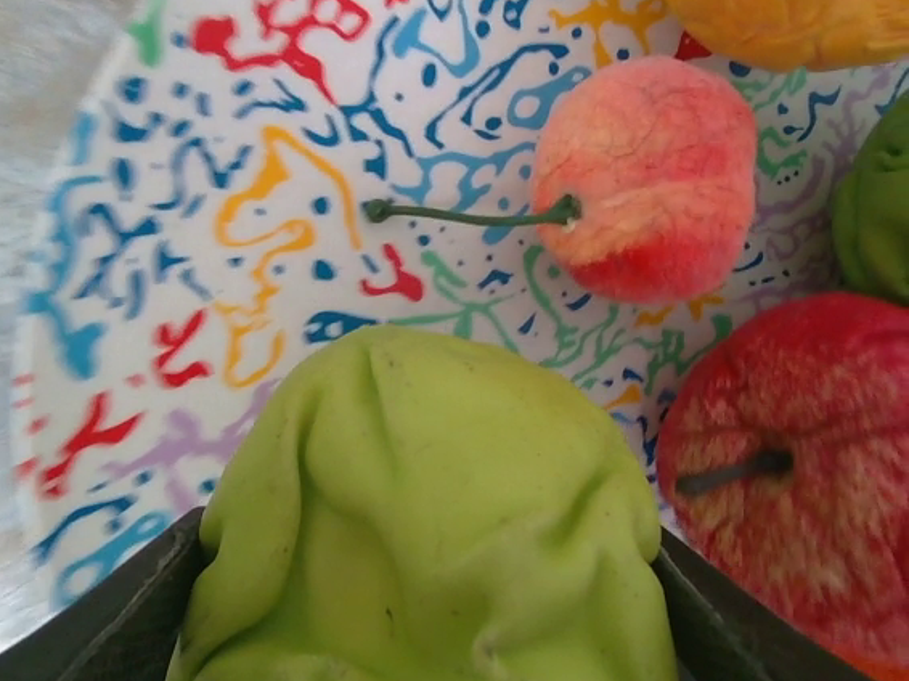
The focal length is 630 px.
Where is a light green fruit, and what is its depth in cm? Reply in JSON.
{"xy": [428, 535], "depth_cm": 7.0}
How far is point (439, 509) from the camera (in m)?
0.071
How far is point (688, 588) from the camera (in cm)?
6.7
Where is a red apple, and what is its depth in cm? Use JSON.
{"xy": [797, 439], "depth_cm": 10.4}
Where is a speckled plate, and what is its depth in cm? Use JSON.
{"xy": [203, 246], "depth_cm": 11.2}
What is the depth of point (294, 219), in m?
0.118
